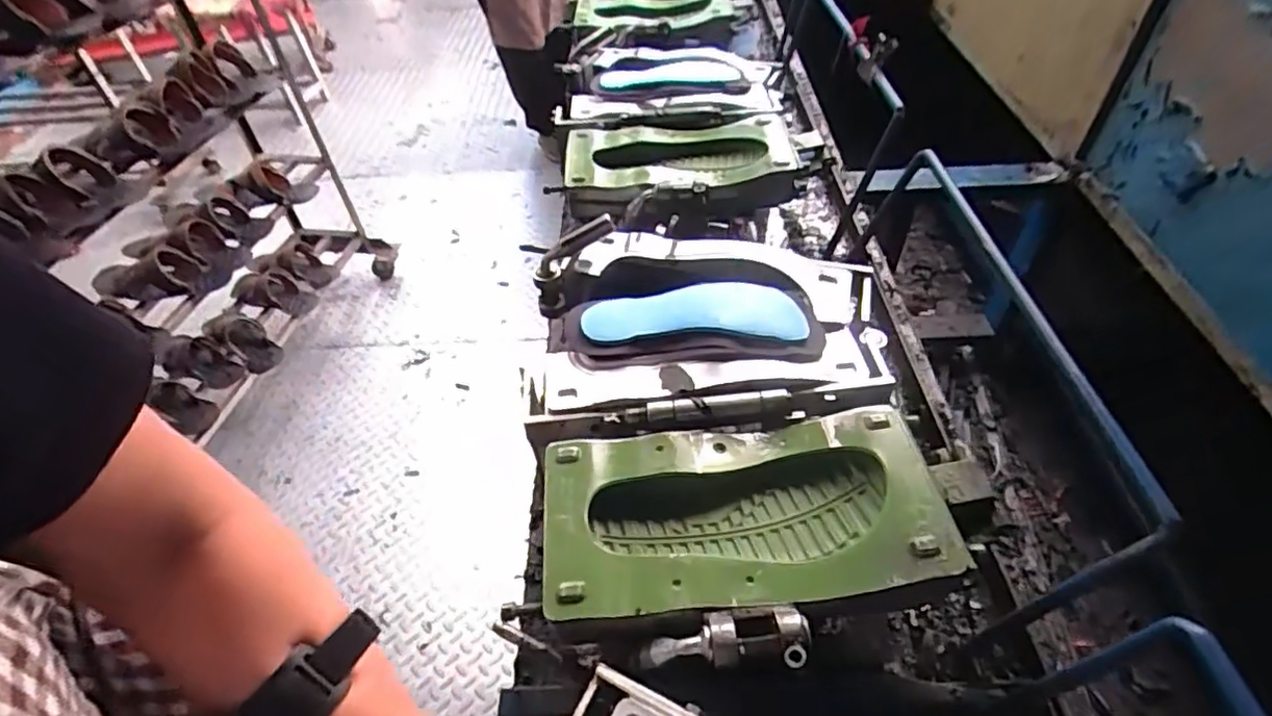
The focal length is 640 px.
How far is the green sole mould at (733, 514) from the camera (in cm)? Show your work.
Edge pixels: (543, 538), (941, 492)
Real size ≈ 35.3 cm
Size in pixels = sqrt((941 - 543)^2 + (538 - 492)^2) = 401 px
Distance from the camera = focal length * real size / size in pixels = 640 * 35.3 / 401 = 56.3 cm
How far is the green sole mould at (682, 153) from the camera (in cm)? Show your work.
Edge pixels: (564, 166), (795, 147)
Real size ≈ 35.3 cm
Size in pixels = sqrt((795 - 564)^2 + (166 - 147)^2) = 232 px
Distance from the camera = focal length * real size / size in pixels = 640 * 35.3 / 232 = 97.4 cm
